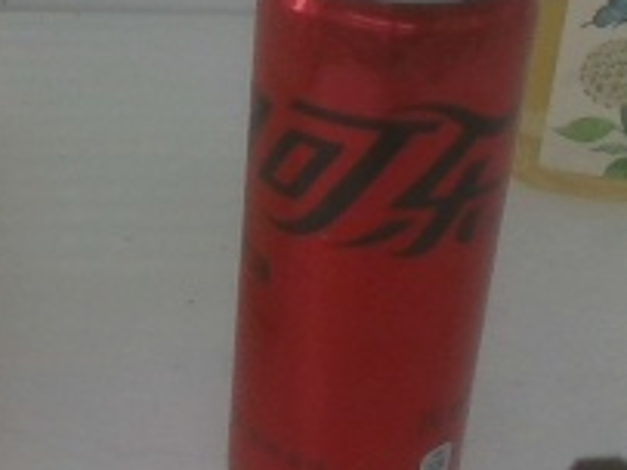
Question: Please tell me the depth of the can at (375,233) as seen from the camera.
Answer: 29.2cm

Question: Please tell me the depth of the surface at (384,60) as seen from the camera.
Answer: 27.1cm

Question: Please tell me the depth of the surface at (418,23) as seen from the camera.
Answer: 26.8cm

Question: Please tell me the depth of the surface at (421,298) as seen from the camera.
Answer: 30.3cm

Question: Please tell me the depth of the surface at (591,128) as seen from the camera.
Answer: 49.3cm

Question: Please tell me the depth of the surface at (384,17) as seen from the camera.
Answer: 26.8cm

